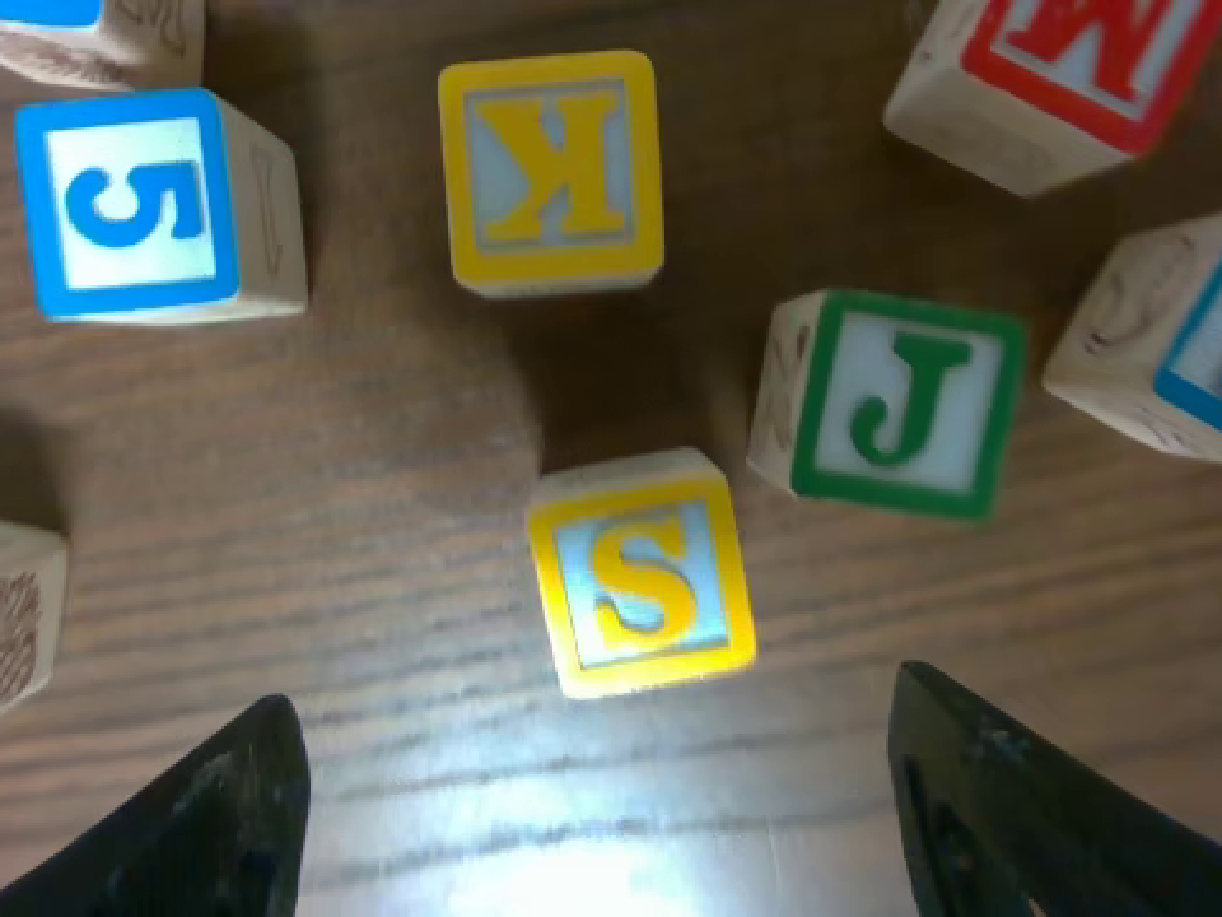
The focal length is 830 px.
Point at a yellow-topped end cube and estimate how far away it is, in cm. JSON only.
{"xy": [551, 151], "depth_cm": 11.5}
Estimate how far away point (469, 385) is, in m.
0.148
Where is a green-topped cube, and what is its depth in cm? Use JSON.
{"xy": [892, 383], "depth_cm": 11.7}
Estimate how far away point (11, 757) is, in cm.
15.8
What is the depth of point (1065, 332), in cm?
14.3
